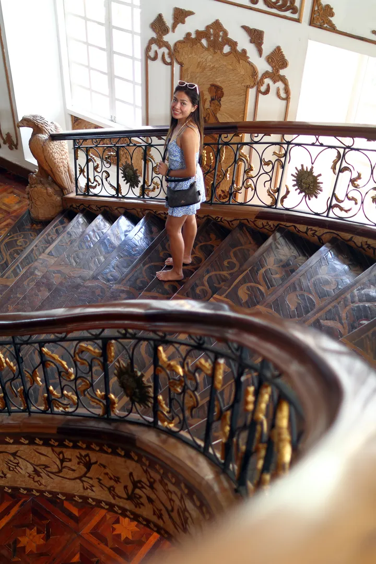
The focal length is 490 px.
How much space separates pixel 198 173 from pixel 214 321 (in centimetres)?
217

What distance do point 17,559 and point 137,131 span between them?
373 centimetres

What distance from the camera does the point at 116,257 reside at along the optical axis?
4.49m

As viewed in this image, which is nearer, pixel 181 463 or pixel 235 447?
pixel 235 447

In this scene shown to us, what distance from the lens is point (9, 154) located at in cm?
782

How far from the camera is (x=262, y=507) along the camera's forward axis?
84cm

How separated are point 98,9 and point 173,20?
6.47 ft

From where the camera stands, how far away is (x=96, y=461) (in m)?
2.91

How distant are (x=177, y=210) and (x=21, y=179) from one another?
15.7ft

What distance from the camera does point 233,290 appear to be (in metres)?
3.59

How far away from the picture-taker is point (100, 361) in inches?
95.4

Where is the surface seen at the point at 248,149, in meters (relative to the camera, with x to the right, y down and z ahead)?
(0.86, -1.89, 6.99)

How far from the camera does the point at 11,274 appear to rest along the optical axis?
4.93 meters

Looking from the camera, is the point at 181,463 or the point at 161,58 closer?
the point at 181,463

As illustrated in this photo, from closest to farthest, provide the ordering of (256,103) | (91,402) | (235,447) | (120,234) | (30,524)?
(235,447) → (91,402) → (30,524) → (120,234) → (256,103)

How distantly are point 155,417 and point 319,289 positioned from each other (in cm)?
157

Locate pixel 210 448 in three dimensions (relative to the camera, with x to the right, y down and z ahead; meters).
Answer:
(0.11, 0.78, 2.29)

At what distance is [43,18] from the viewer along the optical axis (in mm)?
7559

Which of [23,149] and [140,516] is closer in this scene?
[140,516]

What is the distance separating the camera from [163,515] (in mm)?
2734

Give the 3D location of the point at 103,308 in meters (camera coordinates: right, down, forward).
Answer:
(-0.35, 0.11, 2.05)

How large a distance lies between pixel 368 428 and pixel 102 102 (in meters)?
8.60

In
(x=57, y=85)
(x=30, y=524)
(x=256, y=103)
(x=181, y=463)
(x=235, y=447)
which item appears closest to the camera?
(x=235, y=447)
